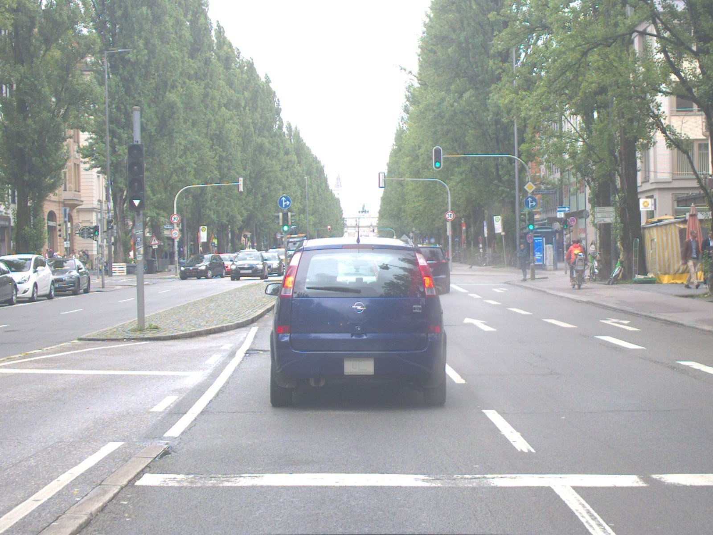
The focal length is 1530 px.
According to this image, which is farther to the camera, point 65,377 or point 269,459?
point 65,377

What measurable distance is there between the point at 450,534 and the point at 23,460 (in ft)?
13.4

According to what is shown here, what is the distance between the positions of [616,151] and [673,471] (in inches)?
1869

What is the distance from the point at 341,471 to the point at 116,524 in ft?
7.55

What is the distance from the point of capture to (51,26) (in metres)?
73.7

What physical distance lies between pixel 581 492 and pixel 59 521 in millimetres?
3253

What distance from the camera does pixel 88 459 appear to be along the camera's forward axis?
35.6 feet

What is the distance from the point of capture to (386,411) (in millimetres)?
14081

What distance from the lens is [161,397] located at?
15.7 metres

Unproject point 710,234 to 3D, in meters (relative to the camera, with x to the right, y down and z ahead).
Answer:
(11.33, -1.06, 48.75)

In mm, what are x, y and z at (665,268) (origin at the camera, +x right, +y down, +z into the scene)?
(11273, 36, 55597)

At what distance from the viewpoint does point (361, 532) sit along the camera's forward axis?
8212 millimetres

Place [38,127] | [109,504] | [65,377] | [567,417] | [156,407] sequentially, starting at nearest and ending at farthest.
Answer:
[109,504] < [567,417] < [156,407] < [65,377] < [38,127]

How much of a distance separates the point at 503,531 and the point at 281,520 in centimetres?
124

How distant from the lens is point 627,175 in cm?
5684

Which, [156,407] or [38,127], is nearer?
[156,407]

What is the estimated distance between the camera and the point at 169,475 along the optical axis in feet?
33.3

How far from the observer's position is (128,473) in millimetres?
10116

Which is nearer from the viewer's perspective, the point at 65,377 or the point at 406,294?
the point at 406,294

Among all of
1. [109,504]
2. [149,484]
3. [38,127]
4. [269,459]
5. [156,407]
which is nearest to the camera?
[109,504]

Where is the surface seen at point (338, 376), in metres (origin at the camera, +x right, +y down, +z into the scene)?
(-0.17, 0.97, 13.64)

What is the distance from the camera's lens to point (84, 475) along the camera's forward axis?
10075 mm

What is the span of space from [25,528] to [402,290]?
6.14 metres
